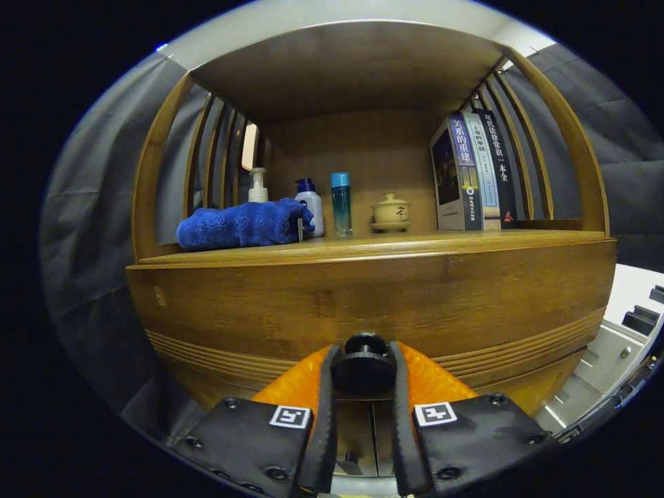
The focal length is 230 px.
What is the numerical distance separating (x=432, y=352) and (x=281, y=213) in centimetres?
23.2

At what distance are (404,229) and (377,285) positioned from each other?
0.318 m

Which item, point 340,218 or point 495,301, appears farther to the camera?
point 340,218

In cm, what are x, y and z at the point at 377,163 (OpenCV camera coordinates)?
(10.4, -23.9, 50.5)

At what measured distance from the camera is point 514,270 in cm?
13.3

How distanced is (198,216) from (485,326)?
35.3 cm

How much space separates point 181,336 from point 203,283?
0.304 feet

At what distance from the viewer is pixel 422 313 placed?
0.150 m

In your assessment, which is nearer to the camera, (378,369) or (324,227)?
(378,369)

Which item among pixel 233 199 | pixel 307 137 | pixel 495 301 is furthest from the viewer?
pixel 307 137

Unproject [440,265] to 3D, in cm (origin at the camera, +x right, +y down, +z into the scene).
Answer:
(7.5, 1.3, 14.5)

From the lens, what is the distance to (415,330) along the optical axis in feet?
0.497

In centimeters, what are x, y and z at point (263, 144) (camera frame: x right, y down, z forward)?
(-20.0, -33.2, 54.9)

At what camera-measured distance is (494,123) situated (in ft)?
0.913

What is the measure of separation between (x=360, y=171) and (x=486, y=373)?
0.516 meters

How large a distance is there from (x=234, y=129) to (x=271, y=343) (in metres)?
0.507

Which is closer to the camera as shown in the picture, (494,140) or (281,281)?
(281,281)

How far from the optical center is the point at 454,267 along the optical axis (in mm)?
143

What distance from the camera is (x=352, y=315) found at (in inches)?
6.29

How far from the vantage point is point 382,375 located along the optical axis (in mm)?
102

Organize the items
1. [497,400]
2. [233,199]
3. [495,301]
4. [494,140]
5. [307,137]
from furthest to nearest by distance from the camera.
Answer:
[307,137] → [233,199] → [494,140] → [495,301] → [497,400]

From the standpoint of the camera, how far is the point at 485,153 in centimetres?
29.0

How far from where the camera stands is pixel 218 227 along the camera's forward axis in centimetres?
26.0
